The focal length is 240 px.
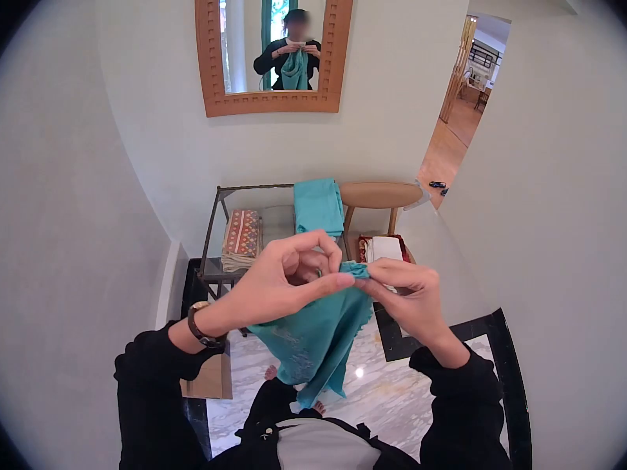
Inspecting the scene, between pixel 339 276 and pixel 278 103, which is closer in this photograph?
pixel 339 276

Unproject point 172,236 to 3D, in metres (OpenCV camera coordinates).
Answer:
(-0.994, 0.007, 1.489)

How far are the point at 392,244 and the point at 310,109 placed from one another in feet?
2.57

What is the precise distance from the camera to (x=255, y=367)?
133.9cm

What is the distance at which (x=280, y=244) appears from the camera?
0.710 ft

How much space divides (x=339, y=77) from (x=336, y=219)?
1.879 feet

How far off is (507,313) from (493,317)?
9.56 inches

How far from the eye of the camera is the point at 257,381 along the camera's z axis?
4.145 feet

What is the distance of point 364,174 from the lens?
43.18 inches

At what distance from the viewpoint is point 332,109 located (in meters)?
0.88

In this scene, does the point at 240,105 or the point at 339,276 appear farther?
the point at 240,105

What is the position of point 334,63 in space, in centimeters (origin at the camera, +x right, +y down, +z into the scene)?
(7.1, -63.5, 72.9)

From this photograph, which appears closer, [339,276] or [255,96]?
[339,276]

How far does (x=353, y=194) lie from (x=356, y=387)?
1.17 metres

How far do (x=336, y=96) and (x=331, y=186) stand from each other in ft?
1.34

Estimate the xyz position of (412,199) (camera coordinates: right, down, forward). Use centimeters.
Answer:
(52.2, -18.7, 119.4)

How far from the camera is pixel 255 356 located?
4.617 feet

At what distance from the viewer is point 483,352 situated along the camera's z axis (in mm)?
1376

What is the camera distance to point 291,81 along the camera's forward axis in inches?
57.63

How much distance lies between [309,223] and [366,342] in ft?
3.29

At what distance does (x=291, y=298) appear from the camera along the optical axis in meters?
0.20
